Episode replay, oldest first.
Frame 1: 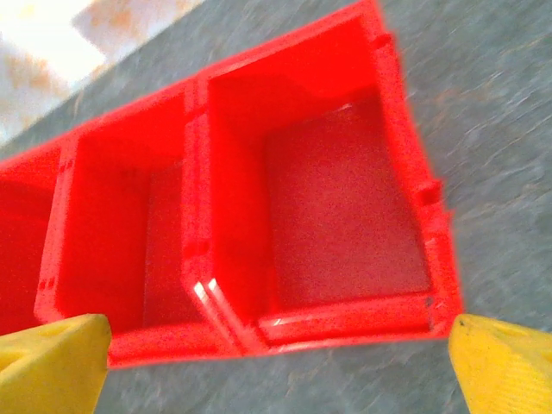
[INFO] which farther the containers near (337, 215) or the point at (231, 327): containers near (337, 215)
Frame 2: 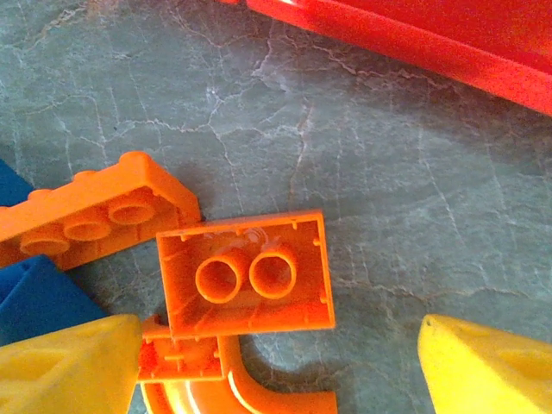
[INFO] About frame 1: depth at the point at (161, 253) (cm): 28.9
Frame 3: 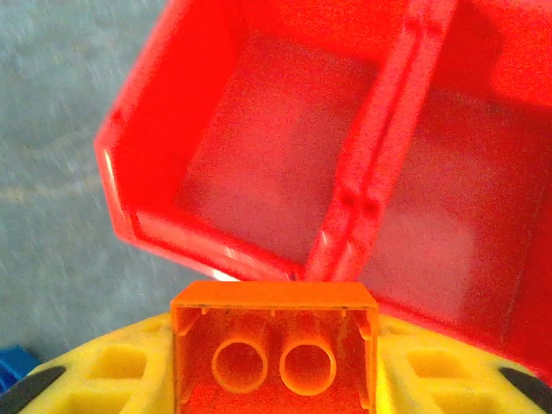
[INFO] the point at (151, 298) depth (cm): 21.6
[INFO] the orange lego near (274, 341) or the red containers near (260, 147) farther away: red containers
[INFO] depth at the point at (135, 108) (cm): 15.9
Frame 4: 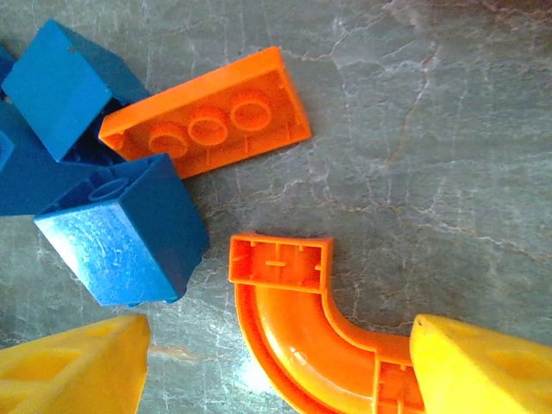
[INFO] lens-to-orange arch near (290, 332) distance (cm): 11.1
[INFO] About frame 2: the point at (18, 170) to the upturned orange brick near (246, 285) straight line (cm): 9.9
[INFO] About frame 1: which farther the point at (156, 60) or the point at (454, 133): point at (156, 60)
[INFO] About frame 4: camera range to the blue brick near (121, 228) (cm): 9.4
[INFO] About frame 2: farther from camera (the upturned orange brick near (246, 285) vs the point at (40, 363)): upturned orange brick near (246, 285)
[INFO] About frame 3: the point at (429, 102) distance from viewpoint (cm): 22.5
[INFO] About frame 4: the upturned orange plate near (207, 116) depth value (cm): 10.7
